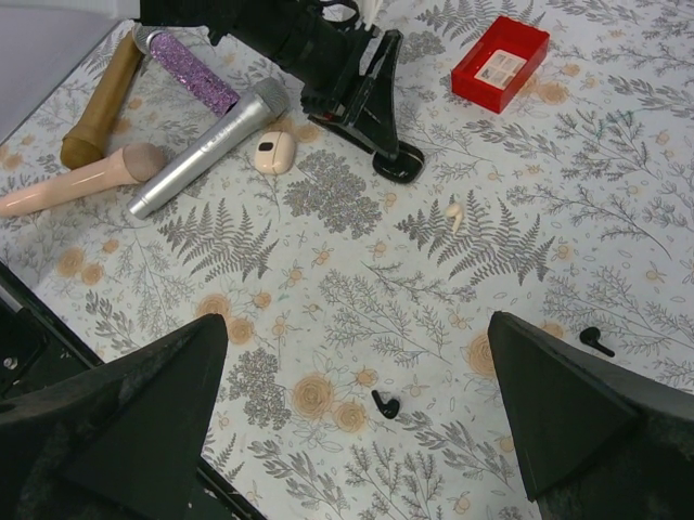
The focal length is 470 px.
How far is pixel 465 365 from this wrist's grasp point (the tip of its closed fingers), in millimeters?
305

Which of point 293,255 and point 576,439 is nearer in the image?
point 576,439

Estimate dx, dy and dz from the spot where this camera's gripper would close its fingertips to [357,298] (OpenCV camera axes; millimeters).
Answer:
(7, 19, 326)

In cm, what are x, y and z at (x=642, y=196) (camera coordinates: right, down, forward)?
(28.7, -6.2, 44.5)

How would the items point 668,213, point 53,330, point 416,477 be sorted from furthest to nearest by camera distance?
point 53,330 → point 668,213 → point 416,477

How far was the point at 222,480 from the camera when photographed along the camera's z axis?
0.438 m

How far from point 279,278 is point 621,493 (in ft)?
1.468

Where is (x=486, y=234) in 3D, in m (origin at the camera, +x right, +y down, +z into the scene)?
(0.140, -0.026, 0.468)

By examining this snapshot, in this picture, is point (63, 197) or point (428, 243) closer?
point (428, 243)

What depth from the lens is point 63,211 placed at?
0.618 m

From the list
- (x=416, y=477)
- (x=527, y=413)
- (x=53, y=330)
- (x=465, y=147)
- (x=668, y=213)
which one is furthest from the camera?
(x=53, y=330)

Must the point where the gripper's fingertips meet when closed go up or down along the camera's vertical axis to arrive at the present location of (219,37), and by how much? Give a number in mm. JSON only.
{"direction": "up", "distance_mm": 197}

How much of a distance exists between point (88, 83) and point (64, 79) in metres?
0.057

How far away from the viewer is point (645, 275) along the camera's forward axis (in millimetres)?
417

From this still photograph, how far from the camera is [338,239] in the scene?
0.506 m

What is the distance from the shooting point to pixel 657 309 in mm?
404

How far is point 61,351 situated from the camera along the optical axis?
21.00 inches

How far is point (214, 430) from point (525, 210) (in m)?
0.378

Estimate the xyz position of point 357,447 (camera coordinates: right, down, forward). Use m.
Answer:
(0.009, 0.170, 0.420)

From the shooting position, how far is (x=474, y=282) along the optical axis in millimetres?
452

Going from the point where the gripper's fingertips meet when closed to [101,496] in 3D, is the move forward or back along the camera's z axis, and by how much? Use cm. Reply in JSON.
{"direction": "back", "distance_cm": 7.0}

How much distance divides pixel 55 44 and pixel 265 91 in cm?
46.4

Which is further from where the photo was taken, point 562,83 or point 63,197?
point 63,197

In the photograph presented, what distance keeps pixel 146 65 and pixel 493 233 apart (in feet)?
1.825

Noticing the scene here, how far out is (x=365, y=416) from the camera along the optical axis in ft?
1.406

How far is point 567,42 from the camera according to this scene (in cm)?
53.5

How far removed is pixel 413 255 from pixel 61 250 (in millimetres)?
441
